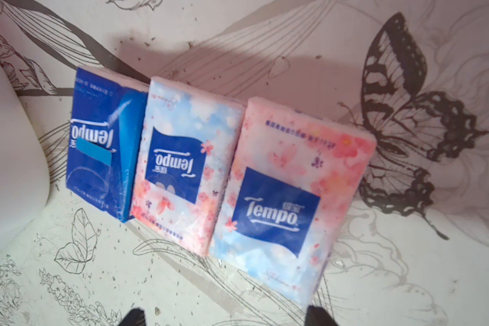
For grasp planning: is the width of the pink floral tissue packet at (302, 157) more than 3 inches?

No

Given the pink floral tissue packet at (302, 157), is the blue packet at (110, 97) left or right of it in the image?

Left

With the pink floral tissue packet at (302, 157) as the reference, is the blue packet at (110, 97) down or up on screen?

Up

